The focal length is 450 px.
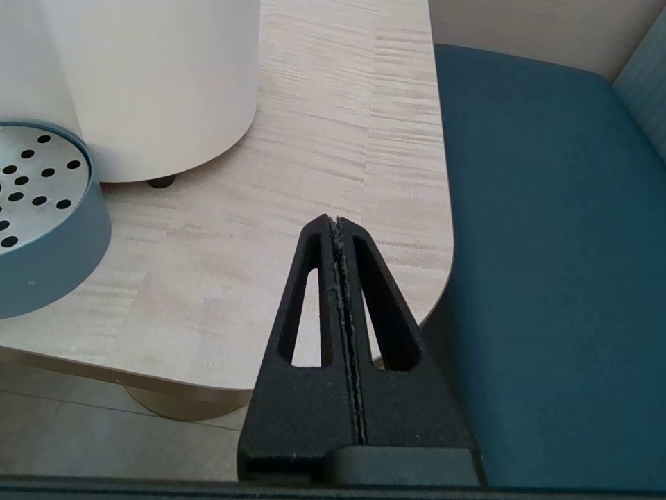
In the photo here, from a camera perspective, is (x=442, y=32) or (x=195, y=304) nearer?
(x=195, y=304)

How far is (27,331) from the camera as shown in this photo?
22.6 cm

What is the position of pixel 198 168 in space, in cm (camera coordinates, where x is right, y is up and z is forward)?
(-10.1, 6.1, 32.9)

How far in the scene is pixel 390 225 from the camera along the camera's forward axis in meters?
0.312

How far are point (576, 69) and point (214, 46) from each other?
101.6cm

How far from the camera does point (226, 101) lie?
29.8cm

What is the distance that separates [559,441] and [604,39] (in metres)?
0.974

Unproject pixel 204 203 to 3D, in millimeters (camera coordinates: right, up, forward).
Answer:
(-90, 33, 306)

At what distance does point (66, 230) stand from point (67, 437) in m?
0.851

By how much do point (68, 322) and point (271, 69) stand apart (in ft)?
1.018

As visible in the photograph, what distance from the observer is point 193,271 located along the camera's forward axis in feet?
0.877

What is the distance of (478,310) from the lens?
57.6 cm

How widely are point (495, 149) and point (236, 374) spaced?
27.77 inches

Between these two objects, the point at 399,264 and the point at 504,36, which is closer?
the point at 399,264

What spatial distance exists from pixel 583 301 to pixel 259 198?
0.488 meters

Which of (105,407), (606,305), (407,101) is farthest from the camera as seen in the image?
(105,407)

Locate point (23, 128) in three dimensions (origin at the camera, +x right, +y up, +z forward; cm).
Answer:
(-18.3, 7.2, 24.7)

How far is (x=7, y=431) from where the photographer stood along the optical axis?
86.3cm

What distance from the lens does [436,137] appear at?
38.7 cm

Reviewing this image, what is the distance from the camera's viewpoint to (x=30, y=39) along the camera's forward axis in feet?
0.691

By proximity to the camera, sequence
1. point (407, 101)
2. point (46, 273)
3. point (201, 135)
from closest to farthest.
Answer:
point (46, 273) → point (201, 135) → point (407, 101)

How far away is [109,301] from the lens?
0.247 m

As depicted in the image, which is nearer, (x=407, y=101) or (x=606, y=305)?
(x=407, y=101)
